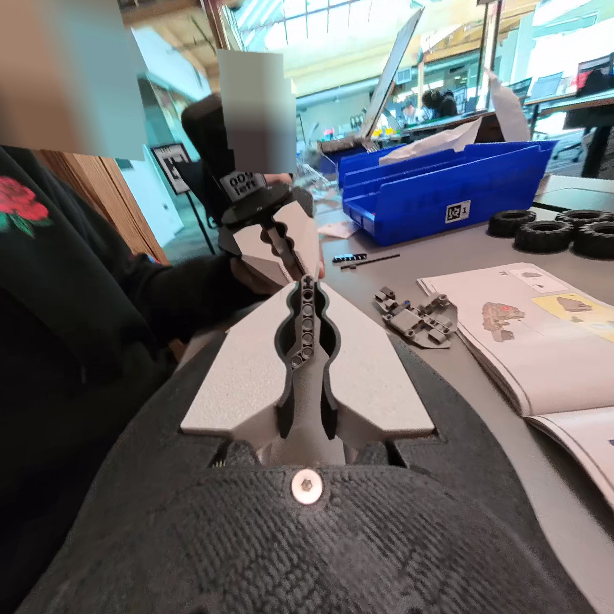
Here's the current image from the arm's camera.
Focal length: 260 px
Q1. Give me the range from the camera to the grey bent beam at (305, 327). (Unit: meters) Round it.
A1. 0.15 meters.

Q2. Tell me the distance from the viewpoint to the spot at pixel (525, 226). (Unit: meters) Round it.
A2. 0.34 meters.

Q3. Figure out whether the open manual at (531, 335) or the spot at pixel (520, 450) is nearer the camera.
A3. The spot at pixel (520, 450).

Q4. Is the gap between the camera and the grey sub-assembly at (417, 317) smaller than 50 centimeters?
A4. Yes.

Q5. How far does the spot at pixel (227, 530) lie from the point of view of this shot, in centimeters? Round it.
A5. 4 centimeters.

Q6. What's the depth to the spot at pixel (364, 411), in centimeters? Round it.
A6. 7 centimeters.

